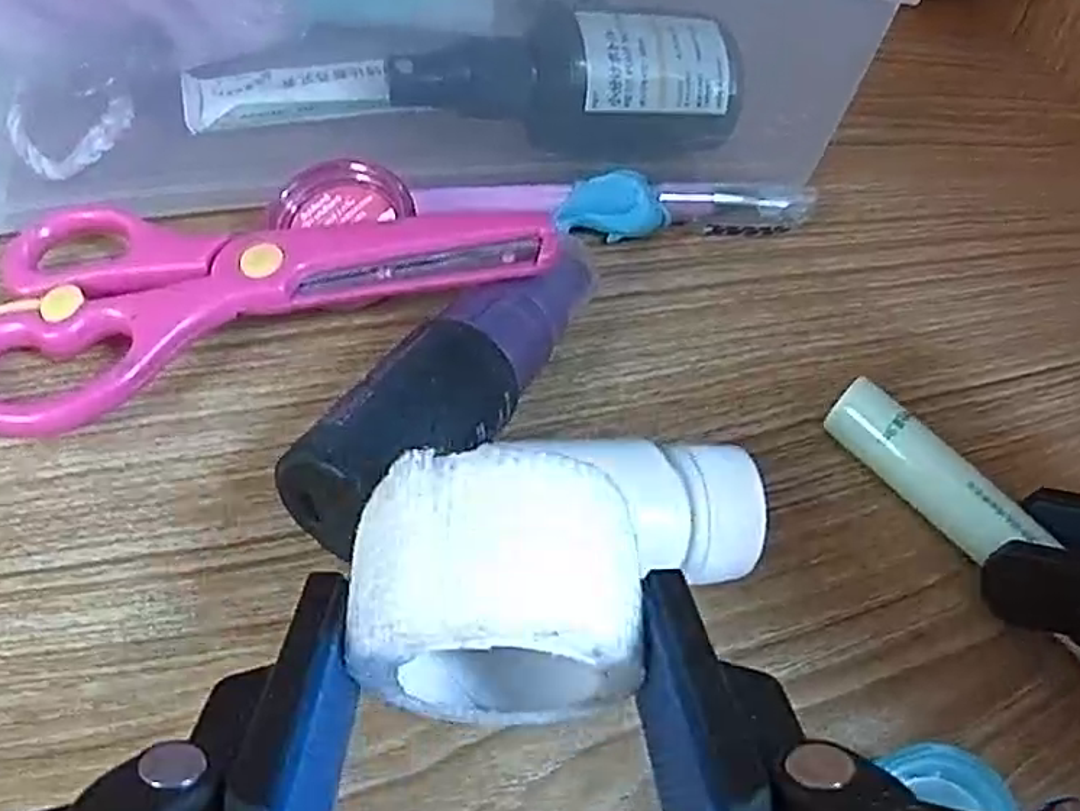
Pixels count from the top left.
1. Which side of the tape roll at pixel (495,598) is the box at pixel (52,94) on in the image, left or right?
Left.
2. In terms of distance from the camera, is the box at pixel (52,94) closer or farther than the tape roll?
Farther.
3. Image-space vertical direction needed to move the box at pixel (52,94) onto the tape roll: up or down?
Down.
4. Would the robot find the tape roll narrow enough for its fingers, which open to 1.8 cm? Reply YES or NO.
NO.
